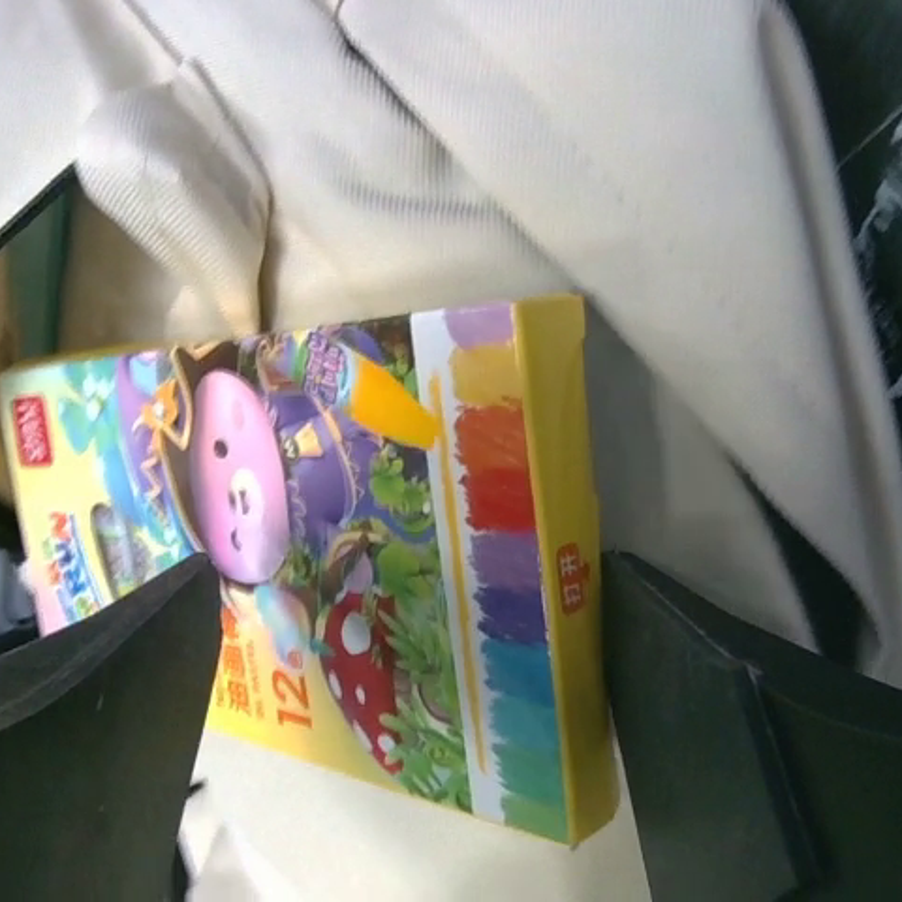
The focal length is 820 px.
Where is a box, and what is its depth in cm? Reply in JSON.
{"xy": [356, 455], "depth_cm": 14.0}
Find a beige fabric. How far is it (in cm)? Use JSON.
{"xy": [570, 141], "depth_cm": 13.1}
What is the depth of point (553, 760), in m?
0.13
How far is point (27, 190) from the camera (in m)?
0.17
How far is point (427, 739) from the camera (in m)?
0.14
